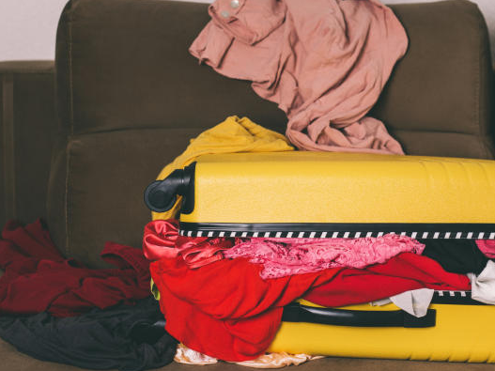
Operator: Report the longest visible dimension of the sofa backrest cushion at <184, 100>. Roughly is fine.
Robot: 0.7 meters
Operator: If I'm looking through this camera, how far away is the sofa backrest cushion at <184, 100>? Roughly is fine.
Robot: 1.6 meters
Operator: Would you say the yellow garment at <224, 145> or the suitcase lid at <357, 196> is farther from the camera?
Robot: The yellow garment
